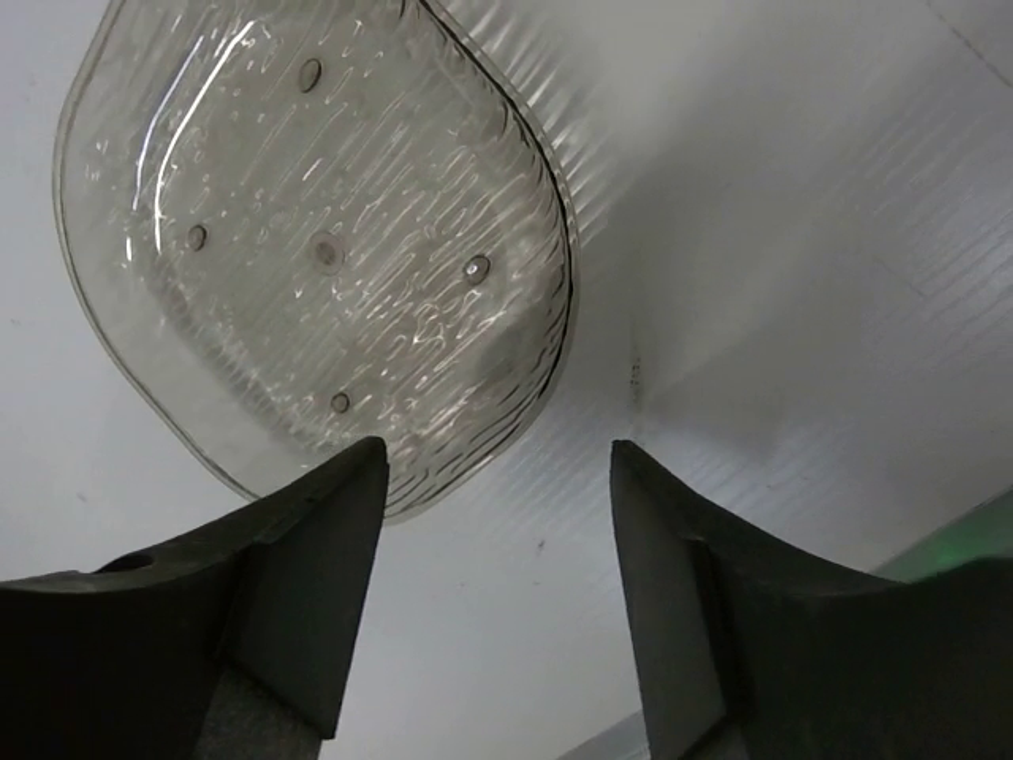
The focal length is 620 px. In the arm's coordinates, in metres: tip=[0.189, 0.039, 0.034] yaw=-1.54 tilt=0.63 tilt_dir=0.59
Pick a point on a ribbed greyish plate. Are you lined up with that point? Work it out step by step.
Ribbed greyish plate: pixel (314, 209)
Where the gripper would land, going straight down: (527, 420)
Gap right in the picture ≈ -0.062 m
Gap up in the picture ≈ 0.053 m
Picture right, in the arm's axes = (cos(yaw), sin(yaw)) = (cos(-1.54), sin(-1.54)) = (0.031, -1.000)
Picture up, in the arm's axes = (-sin(yaw), cos(yaw)) = (1.000, 0.031)
Move = gap right × picture right + gap up × picture up = -0.062 × (0.031, -1.000) + 0.053 × (1.000, 0.031) = (0.051, 0.064) m
New position = tip + move = (0.189, 0.039) + (0.051, 0.064) = (0.240, 0.103) m
Distance to move = √(0.051² + 0.064²) = 0.082 m
Lined up (within 0.02 m)? 0.082 ≥ 0.02, so no
